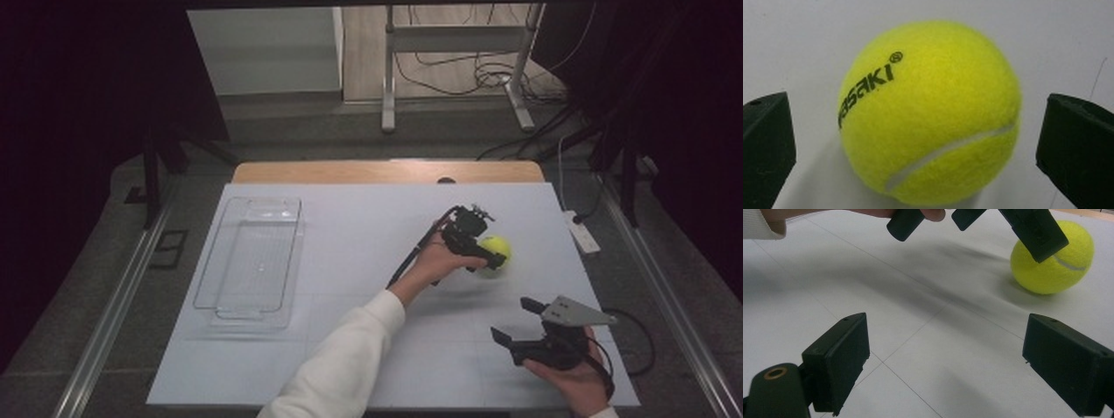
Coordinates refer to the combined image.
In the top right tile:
[request] Jaw opening for the ball near x=929, y=111? Roughly is fine.
[reply] 6 centimetres
[request] Compute the depth of the ball near x=929, y=111 in camera coordinates. Roughly is fine.
[reply] 8 centimetres
